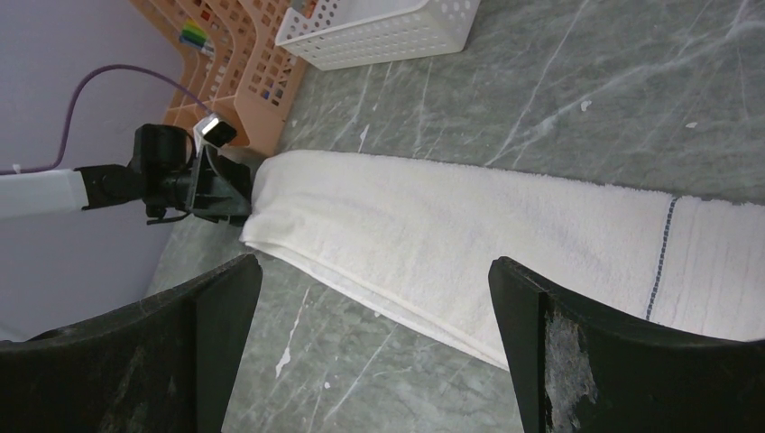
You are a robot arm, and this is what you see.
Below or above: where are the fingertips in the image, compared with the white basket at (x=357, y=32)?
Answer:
The fingertips appear below the white basket at (x=357, y=32) in the image.
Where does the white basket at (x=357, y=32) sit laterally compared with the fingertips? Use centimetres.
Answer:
That's 3.3 cm to the left.
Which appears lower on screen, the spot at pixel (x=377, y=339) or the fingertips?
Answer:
The spot at pixel (x=377, y=339) is lower in the picture.
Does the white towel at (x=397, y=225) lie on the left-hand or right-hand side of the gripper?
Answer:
That's right.
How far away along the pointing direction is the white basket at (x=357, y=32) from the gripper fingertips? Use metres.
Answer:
Still 0.373 m.
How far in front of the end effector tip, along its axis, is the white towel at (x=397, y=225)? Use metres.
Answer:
Approximately 0.173 m.
